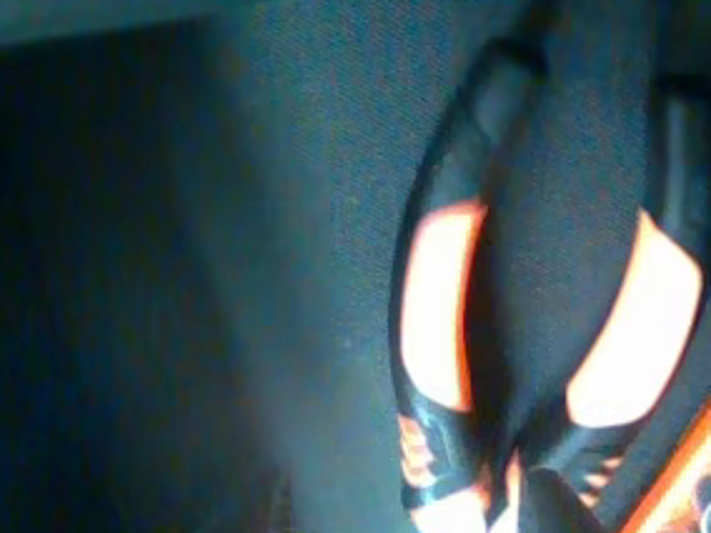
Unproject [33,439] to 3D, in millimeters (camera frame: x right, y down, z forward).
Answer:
(-60, 32, 159)

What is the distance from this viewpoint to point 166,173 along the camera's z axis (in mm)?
163

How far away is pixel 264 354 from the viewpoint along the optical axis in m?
0.171

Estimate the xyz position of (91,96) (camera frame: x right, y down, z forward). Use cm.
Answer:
(-5.1, -3.3, 16.0)

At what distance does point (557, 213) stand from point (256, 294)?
0.062 metres

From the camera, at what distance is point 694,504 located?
15.2cm

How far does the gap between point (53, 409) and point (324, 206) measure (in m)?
0.067

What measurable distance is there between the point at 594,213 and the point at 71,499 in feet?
0.384

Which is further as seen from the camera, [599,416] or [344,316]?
[344,316]

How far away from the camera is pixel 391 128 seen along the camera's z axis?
0.504ft

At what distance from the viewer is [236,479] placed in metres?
0.179

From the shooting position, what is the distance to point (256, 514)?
81 millimetres

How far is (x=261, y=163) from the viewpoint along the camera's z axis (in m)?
0.159

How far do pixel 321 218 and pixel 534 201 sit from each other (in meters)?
0.042

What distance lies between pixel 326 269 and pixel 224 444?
45mm

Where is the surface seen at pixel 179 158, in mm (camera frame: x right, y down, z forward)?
(-35, -21, 161)

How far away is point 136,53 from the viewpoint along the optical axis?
0.513 ft

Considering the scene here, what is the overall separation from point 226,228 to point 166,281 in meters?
0.017

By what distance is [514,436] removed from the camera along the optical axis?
0.540 feet

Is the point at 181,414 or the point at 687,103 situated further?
the point at 181,414

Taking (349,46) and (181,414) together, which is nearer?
(349,46)
